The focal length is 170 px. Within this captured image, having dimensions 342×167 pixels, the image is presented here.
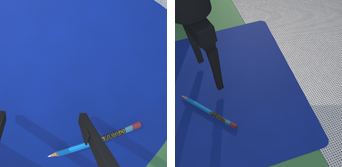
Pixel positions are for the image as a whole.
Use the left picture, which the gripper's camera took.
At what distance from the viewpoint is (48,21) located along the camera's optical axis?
0.157 metres

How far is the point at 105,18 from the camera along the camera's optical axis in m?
0.169

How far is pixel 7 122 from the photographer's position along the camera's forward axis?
0.187 metres

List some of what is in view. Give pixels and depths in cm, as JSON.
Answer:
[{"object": "pencil", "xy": [104, 137], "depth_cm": 22.1}]

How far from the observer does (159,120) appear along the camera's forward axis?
0.244 m

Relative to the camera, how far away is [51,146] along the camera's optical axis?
214 mm

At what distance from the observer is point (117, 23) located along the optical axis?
174 millimetres

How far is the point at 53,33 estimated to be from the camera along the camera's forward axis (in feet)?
0.532

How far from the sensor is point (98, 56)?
18.2 centimetres

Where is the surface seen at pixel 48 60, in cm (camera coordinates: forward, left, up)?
(17.1, 3.5, 2.3)
